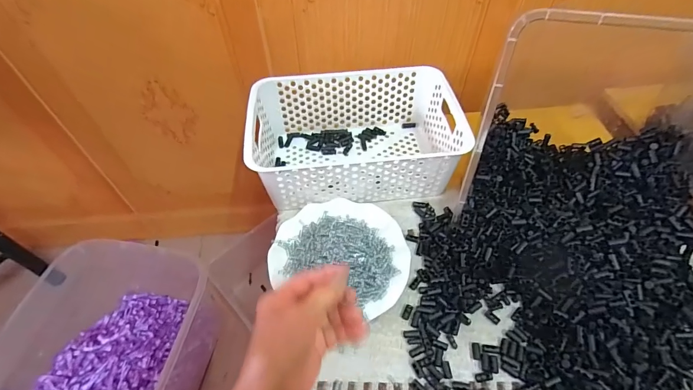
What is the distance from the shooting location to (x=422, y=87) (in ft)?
1.953

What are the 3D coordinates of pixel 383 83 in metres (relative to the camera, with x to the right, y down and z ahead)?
(0.062, -0.189, 0.590)

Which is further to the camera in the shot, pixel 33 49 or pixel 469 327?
pixel 33 49

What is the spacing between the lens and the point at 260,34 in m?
0.607

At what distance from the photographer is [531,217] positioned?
0.452m

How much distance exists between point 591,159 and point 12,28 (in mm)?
936

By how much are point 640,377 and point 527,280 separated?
137 millimetres

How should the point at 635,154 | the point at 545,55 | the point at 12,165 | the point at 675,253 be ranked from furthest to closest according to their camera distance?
the point at 12,165 > the point at 545,55 > the point at 635,154 > the point at 675,253

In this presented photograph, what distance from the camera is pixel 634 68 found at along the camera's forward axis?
61.3 cm

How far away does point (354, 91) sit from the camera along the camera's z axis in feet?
1.954

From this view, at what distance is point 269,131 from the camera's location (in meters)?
0.602

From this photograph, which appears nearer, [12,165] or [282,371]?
[282,371]

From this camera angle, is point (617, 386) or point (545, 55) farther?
point (545, 55)

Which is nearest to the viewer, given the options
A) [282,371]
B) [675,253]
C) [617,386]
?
[282,371]

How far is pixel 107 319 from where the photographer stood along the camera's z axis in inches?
34.18

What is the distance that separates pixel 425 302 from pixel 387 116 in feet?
1.122

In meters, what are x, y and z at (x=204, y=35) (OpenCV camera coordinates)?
(-0.248, -0.278, 0.611)

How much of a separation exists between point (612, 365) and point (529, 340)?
7.9 cm

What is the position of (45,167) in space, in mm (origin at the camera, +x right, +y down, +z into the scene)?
(-728, -66, 846)

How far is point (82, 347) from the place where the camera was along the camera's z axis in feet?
2.601

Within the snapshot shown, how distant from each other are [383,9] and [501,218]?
39.9 centimetres

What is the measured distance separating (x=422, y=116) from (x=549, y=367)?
0.420 meters

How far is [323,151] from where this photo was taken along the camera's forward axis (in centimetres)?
61.7
